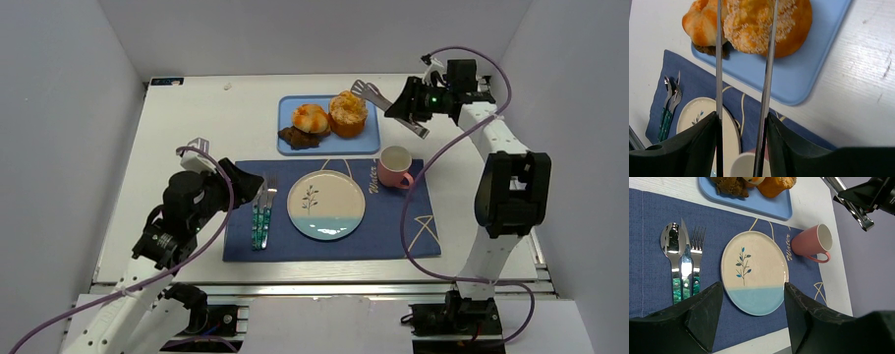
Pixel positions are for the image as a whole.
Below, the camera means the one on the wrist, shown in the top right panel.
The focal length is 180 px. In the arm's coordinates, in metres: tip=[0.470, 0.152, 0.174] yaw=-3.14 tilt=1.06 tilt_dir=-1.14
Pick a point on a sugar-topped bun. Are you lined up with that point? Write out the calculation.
Sugar-topped bun: at (761, 18)
Going straight down, the gripper lands at: (805, 109)
Error right in the image ≈ -0.040 m
Error up in the image ≈ 0.129 m
Image right, in the arm's axes = (cos(yaw), sin(yaw)) = (cos(-3.14), sin(-3.14)) = (-1.000, -0.002)
Image up, in the arm's axes = (-sin(yaw), cos(yaw)) = (0.002, -1.000)
Move = error right × image right + error up × image up = -0.040 × (-1.000, -0.002) + 0.129 × (0.002, -1.000) = (0.040, -0.129) m
Target = tip + move = (0.470, 0.152) + (0.040, -0.129) = (0.510, 0.023) m
Distance to move = √(0.040² + (-0.129)²) = 0.135 m
Lined up (within 0.02 m)? 0.135 ≥ 0.02, so no
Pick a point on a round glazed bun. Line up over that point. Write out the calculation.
Round glazed bun: at (700, 19)
Going straight down, the gripper lands at: (805, 109)
Error right in the image ≈ -0.146 m
Error up in the image ≈ 0.146 m
Image right, in the arm's axes = (cos(yaw), sin(yaw)) = (cos(-3.14), sin(-3.14)) = (-1.000, -0.002)
Image up, in the arm's axes = (-sin(yaw), cos(yaw)) = (0.002, -1.000)
Move = error right × image right + error up × image up = -0.146 × (-1.000, -0.002) + 0.146 × (0.002, -1.000) = (0.146, -0.146) m
Target = tip + move = (0.470, 0.152) + (0.146, -0.146) = (0.616, 0.006) m
Distance to move = √(0.146² + (-0.146)²) = 0.206 m
Lined up to begin with (within 0.02 m)? 0.206 ≥ 0.02, so no
